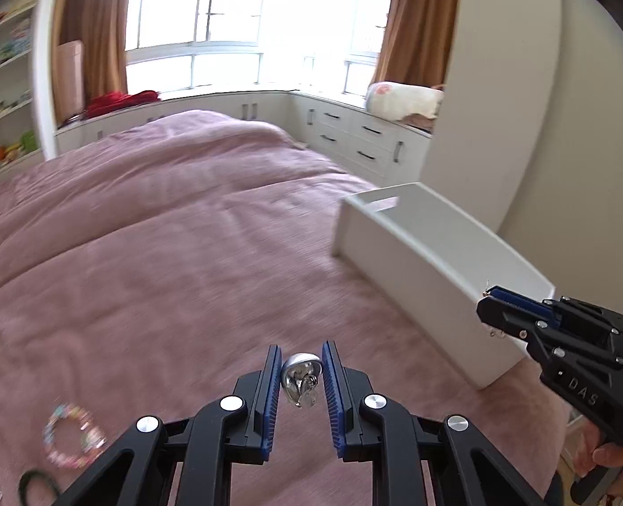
1. What depth would a depth sensor at the camera report for the surface at (x=277, y=234)? I need it in centimeters. Digits only.
42.7
2. what is distance of the pink bed at (x=161, y=265) to the camera
I need it in centimeters. Digits only.
34.9
3. What is the true 3D distance from the silver earring at (x=301, y=379) to the pink bed at (x=161, y=265)? I need it in centimeters. Digits only.
32.2
4. How far is it from the surface at (x=267, y=234) over to the surface at (x=436, y=414)? I need it in centimeters. Digits only.
34.3
